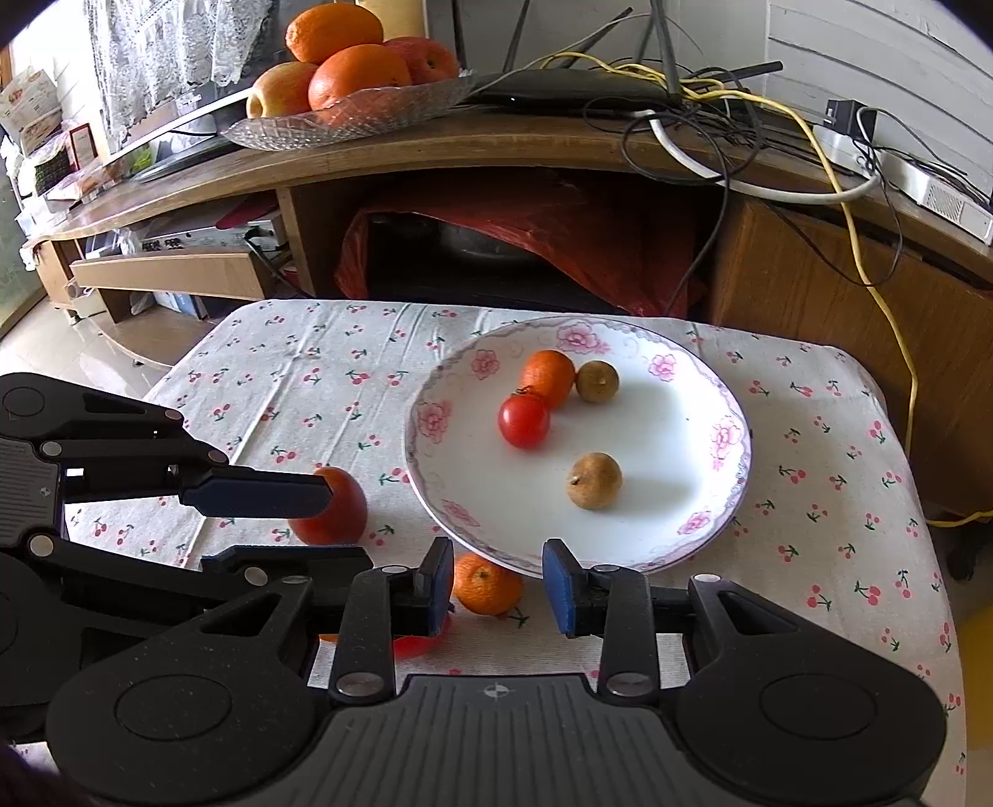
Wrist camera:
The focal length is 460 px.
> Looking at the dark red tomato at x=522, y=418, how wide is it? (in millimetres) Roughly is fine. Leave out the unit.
28
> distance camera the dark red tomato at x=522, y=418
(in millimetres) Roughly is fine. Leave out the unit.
245
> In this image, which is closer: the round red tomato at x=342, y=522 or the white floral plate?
round red tomato
